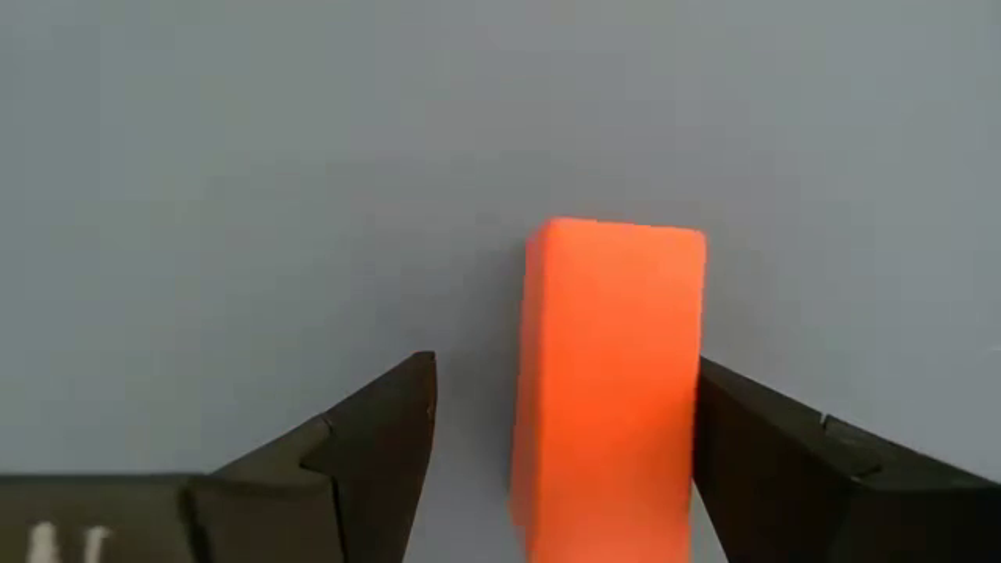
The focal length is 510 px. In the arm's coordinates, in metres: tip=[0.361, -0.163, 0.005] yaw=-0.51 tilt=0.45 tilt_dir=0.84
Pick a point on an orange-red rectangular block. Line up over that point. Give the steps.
Orange-red rectangular block: pixel (612, 376)
Where the gripper would land: (550, 371)
Offset right in the picture ~ 0.007 m
Offset up in the picture ~ 0.002 m
Picture right, in the arm's axes = (cos(yaw), sin(yaw)) = (cos(-0.51), sin(-0.51)) = (0.873, -0.488)
Picture up, in the arm's axes = (-sin(yaw), cos(yaw)) = (0.488, 0.873)
Move = offset right * picture right + offset up * picture up = 0.007 * (0.873, -0.488) + 0.002 * (0.488, 0.873) = (0.007, -0.002) m
Target = tip + move = (0.361, -0.163) + (0.007, -0.002) = (0.368, -0.165) m
Distance to move = sqrt(0.007**2 + (-0.002)**2) = 0.007 m
Already lined up (within 0.02 m)? 0.007 < 0.02, so yes
